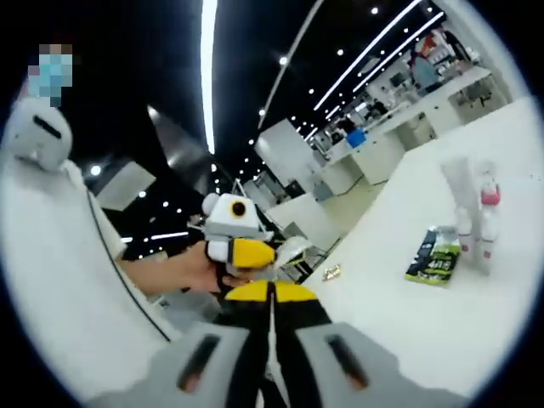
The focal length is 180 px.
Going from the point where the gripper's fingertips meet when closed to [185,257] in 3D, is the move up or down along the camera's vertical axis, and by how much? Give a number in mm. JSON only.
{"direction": "down", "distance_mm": 34}

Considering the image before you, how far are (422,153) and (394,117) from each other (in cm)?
262.0

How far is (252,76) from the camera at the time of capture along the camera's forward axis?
8.179 ft

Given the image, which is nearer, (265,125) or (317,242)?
(317,242)

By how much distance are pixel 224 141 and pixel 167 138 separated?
368.1 cm

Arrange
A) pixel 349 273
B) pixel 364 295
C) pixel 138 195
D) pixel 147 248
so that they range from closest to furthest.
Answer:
pixel 364 295 < pixel 349 273 < pixel 138 195 < pixel 147 248

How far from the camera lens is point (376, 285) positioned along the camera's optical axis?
1.044 ft

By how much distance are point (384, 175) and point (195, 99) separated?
3183mm

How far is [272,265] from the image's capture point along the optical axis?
5.72 inches

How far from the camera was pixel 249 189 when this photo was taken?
191.52 inches

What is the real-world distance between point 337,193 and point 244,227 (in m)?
3.788

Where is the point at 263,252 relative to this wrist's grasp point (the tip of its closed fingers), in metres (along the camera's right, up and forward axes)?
(-0.019, 0.012, 0.019)

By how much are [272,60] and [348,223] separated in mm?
2918

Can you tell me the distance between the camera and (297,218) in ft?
6.719

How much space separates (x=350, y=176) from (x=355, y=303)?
3.703m

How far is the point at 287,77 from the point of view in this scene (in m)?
3.126

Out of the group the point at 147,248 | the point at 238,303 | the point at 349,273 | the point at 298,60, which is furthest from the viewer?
the point at 147,248

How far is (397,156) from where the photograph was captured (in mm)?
2088

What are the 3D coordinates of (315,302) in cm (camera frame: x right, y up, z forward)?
(2.2, -5.1, 7.9)

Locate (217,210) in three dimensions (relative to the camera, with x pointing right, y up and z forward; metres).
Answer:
(-0.079, -0.012, 0.244)

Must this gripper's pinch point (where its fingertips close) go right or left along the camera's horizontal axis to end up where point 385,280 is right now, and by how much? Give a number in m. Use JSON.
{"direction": "right", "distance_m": 0.236}

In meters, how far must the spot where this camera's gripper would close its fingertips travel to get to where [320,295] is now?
0.386

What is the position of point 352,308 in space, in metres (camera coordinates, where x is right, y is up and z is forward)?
(0.173, -0.232, 0.311)

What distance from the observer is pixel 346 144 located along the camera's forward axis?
2959mm

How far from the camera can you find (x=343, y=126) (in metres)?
4.420

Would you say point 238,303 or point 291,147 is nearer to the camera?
point 238,303

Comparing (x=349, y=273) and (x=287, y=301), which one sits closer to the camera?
(x=287, y=301)
